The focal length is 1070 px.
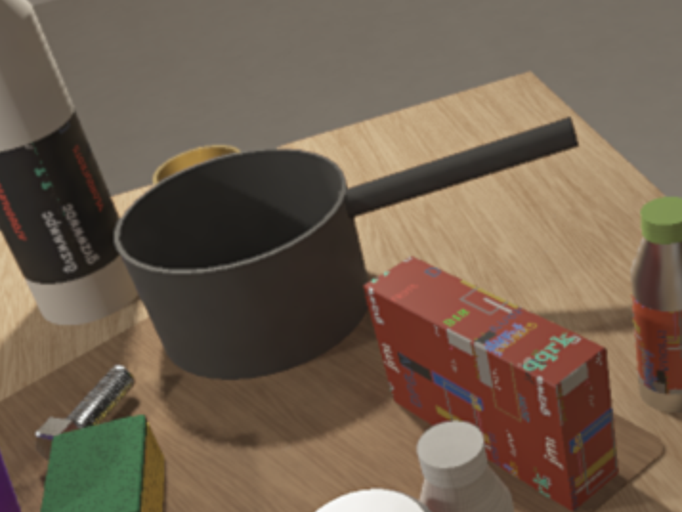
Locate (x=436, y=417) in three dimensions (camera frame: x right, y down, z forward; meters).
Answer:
(0.061, 0.103, 0.677)

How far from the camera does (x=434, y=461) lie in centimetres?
46.6

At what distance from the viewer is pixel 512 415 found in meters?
0.597

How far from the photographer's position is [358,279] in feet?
2.618

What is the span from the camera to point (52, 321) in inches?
35.66

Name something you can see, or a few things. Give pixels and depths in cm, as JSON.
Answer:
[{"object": "bottle", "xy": [12, 123], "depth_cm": 80.7}, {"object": "pot", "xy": [293, 281], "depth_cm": 74.4}, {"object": "box", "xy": [497, 377], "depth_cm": 59.0}]

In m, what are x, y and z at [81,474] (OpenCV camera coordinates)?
(-0.157, 0.134, 0.666)

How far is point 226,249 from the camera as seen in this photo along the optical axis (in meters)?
0.902

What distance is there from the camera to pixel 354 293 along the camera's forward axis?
792 millimetres

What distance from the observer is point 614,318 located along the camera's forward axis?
74.2cm

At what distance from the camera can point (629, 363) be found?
697mm
